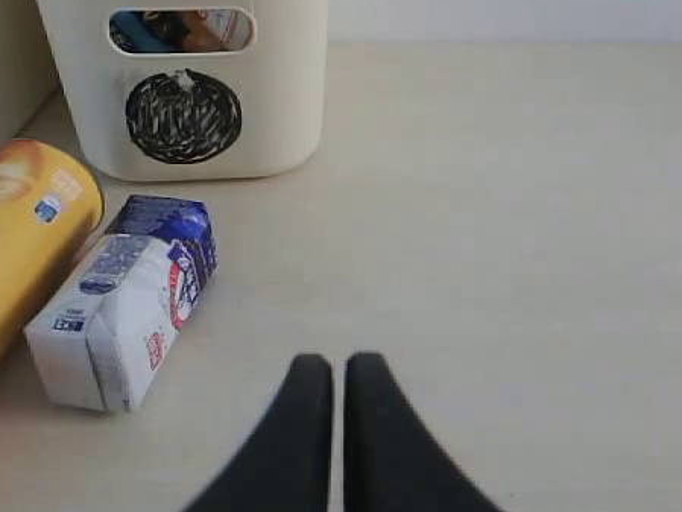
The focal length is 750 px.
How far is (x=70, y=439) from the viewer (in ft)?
1.076

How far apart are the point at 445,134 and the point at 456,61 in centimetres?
12.8

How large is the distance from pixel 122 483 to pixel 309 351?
0.334 ft

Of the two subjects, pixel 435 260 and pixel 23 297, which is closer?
pixel 23 297

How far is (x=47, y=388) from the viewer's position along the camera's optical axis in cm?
33.4

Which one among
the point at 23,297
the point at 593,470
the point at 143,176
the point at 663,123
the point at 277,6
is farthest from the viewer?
the point at 663,123

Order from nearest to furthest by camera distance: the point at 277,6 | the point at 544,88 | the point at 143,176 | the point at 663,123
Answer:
the point at 277,6 < the point at 143,176 < the point at 663,123 < the point at 544,88

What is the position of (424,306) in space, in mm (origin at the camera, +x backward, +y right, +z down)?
(-393, 44, 26)

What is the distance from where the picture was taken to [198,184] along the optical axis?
480 mm

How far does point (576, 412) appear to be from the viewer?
0.340 m

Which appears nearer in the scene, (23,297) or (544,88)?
(23,297)

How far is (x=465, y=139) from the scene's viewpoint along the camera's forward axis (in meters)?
0.528

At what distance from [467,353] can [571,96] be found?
0.298 meters

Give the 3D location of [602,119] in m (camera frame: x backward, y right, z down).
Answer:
(-0.551, 0.194, -0.102)

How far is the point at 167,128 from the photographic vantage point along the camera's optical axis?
447mm

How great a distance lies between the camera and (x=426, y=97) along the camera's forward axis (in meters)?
0.575

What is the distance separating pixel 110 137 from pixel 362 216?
161 mm

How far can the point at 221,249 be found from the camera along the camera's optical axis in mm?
428

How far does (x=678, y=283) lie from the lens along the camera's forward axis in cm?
40.8

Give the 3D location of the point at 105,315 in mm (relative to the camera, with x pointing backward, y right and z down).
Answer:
(-316, -98, 24)

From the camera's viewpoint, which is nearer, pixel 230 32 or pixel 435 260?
pixel 435 260

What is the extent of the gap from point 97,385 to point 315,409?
0.828 feet

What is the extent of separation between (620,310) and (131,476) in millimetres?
250
